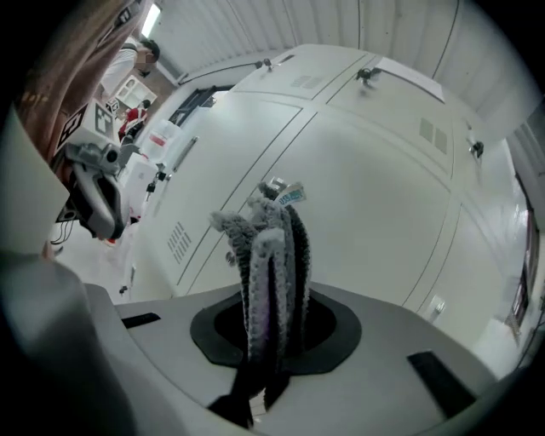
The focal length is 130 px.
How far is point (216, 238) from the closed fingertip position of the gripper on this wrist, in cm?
12.5

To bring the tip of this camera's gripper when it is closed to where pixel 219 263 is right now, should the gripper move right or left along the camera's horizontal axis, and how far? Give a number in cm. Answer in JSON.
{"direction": "left", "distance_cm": 8.1}

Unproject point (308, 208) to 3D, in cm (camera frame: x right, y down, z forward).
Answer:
(4.2, -1.2, 16.2)

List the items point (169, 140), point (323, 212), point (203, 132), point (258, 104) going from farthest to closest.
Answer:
1. point (169, 140)
2. point (203, 132)
3. point (258, 104)
4. point (323, 212)

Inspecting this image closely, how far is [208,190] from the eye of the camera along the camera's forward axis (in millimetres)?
219

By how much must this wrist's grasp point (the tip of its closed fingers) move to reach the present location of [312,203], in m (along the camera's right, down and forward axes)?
(0.054, -0.070, 0.055)

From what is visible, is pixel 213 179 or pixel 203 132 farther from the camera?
pixel 203 132

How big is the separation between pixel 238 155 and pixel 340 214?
19.3cm

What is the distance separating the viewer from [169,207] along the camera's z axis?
0.825 feet

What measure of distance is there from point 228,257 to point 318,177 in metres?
0.17

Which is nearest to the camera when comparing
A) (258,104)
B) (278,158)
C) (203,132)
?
(278,158)

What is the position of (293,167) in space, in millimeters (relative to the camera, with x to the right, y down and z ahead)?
(25, -73, 179)

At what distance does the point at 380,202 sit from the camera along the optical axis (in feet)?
0.45

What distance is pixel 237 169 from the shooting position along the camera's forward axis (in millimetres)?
208

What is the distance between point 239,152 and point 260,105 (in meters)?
0.14

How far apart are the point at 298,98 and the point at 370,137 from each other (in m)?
0.17

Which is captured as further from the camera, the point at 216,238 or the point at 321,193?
the point at 216,238

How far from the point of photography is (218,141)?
24.1 cm

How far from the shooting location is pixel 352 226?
0.466ft

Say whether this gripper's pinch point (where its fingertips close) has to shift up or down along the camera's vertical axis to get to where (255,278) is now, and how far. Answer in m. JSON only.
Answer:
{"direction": "up", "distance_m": 0.025}

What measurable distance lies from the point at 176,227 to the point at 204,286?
0.14 m

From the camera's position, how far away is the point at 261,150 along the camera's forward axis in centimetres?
20.1

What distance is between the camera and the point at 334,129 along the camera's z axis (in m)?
0.17

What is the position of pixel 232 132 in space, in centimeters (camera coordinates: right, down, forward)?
(-9.3, -17.9, 23.5)

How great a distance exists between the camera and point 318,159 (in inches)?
6.71

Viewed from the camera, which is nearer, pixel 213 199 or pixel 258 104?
pixel 213 199

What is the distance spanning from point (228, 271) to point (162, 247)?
0.20 m
